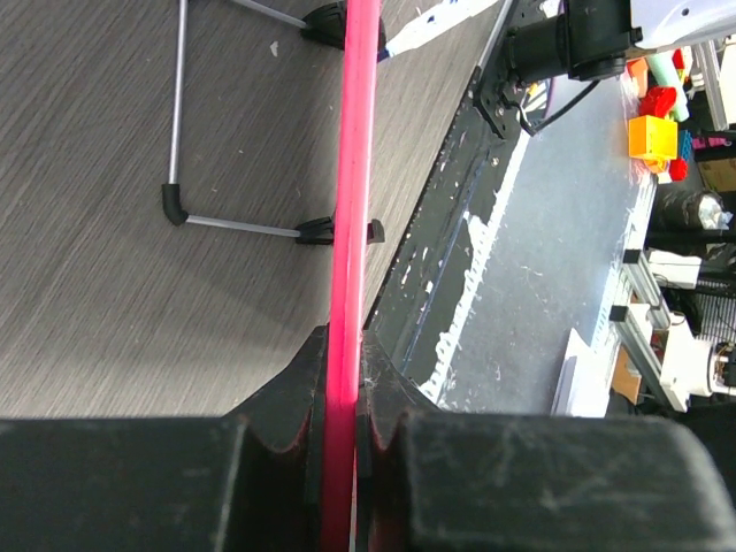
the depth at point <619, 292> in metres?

approximately 0.878 metres

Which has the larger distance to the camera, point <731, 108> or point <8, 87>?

point <731, 108>

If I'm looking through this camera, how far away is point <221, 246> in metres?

approximately 0.330 metres

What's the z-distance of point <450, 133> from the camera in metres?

approximately 0.513 metres

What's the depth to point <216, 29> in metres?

approximately 0.323 metres

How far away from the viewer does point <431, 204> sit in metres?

approximately 0.494 metres

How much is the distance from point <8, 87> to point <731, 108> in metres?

approximately 1.591 metres

